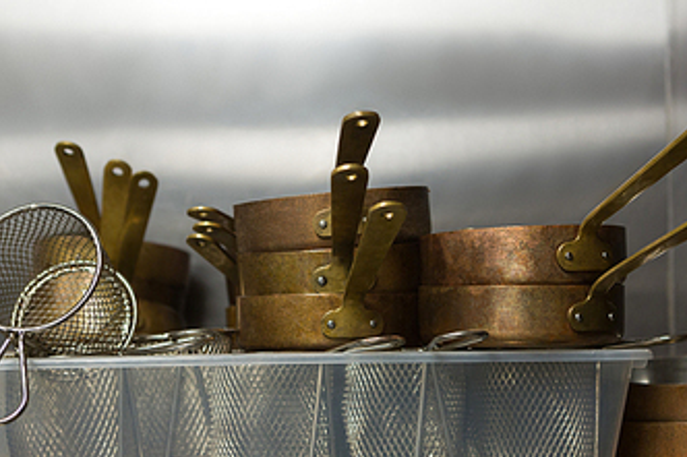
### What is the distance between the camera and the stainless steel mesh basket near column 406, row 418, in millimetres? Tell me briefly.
I'd estimate 880 mm.

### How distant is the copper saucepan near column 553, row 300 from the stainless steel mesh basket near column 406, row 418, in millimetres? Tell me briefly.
roughly 142 mm

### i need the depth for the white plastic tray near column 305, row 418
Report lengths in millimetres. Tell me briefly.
It's about 882 mm away.

